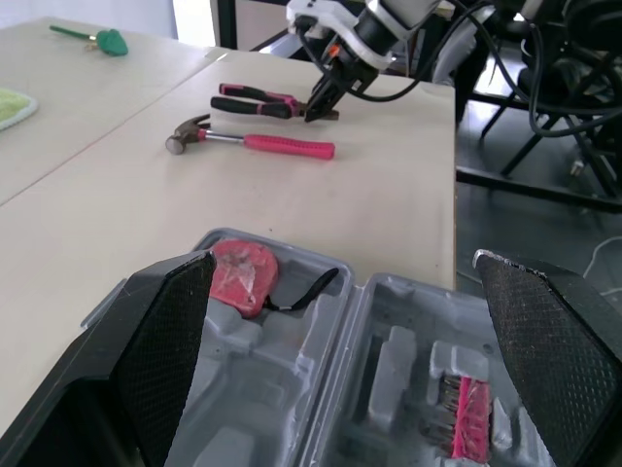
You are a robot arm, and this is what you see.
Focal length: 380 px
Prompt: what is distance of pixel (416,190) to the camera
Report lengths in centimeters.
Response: 39.9 cm

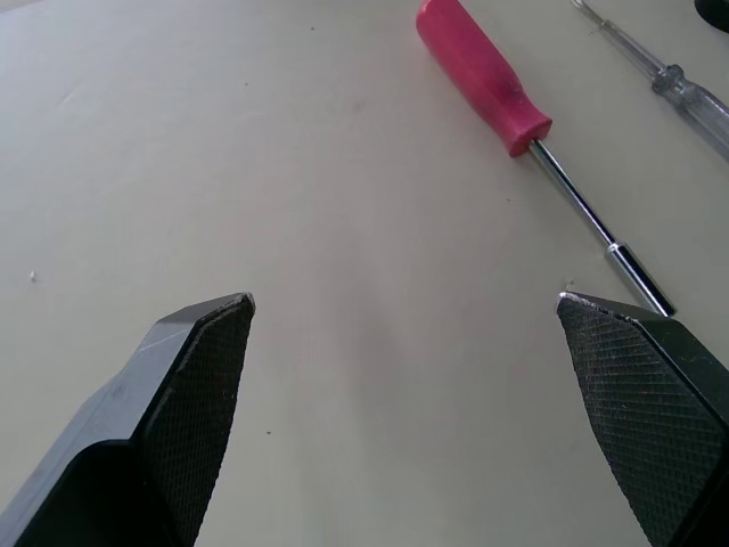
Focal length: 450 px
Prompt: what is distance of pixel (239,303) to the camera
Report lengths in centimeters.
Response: 9.5 cm

